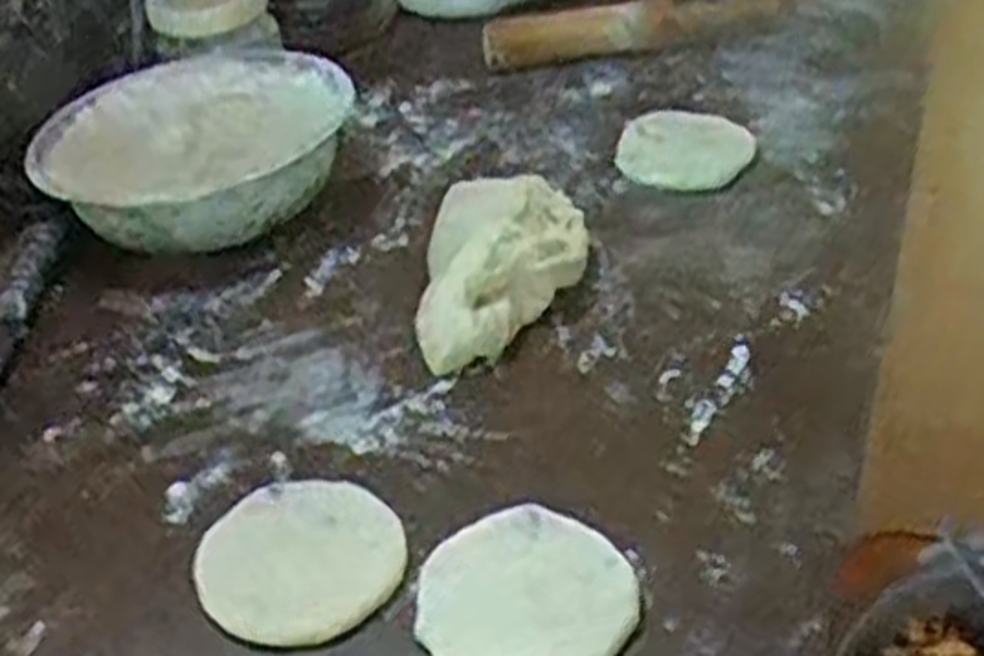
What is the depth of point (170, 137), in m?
0.852
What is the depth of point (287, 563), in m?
0.595
